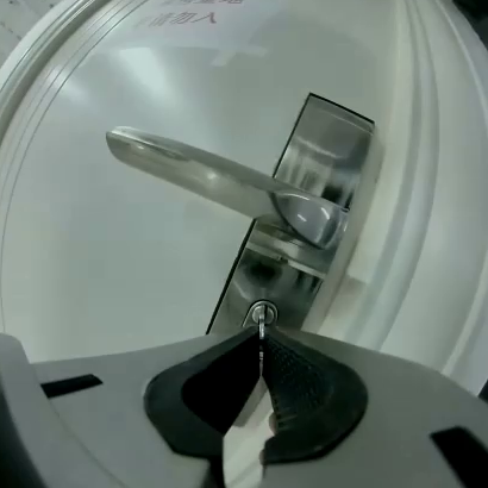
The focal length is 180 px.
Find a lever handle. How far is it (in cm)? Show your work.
Pixel: (226, 182)
Edges: (217, 202), (234, 161)
Size in the image = √((234 - 217)² + (202 - 161)²) = 44 px
Real size ≈ 2.0 cm
Depth = focal length × real size / size in the image = 180 × 2.0 / 44 = 8.2 cm
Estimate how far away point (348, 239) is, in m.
0.139
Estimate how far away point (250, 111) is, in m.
0.146
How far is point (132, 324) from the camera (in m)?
0.141
